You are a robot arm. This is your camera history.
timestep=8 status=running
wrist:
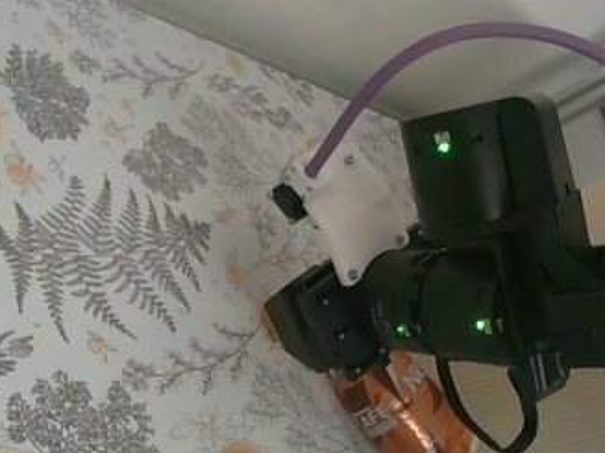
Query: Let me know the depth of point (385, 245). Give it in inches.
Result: 16.2
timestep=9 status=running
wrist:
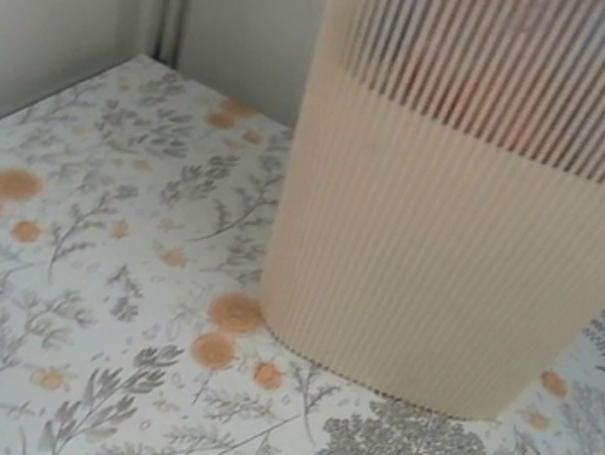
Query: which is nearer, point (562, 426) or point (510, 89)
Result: point (510, 89)
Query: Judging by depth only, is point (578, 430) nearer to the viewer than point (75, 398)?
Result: No.
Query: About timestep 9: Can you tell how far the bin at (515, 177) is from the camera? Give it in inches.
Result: 13.2
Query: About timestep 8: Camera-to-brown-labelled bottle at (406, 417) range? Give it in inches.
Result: 17.9
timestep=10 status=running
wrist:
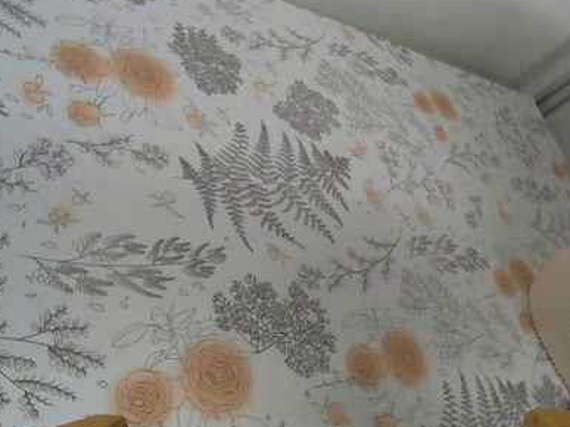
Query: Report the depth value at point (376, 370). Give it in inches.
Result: 14.4
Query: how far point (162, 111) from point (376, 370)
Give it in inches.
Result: 8.4
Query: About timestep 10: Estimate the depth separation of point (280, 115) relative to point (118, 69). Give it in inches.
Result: 3.0
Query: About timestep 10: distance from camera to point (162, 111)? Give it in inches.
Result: 14.5
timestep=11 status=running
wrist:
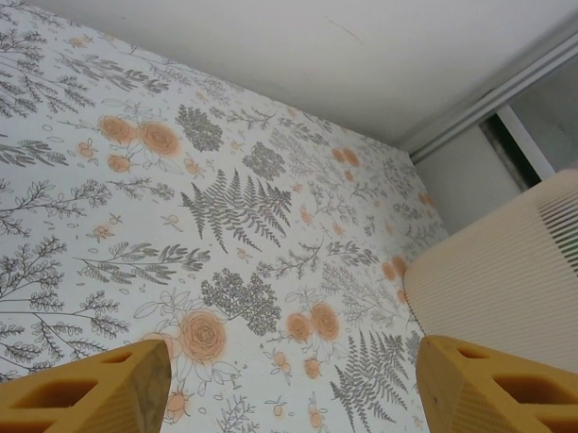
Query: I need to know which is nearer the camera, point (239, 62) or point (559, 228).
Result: point (559, 228)
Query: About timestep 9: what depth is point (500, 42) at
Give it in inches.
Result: 12.1
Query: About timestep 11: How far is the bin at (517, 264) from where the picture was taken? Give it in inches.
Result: 17.5
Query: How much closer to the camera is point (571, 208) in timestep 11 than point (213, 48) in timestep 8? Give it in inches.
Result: 6.7
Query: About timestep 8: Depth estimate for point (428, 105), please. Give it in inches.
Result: 35.1
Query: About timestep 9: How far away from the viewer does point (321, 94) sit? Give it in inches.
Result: 13.8
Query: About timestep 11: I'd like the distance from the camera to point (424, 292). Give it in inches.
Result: 20.4
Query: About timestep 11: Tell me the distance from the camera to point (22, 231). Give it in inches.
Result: 9.5
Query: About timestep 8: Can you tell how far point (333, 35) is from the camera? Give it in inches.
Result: 28.2
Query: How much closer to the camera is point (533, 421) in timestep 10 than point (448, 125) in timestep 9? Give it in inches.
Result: 9.9
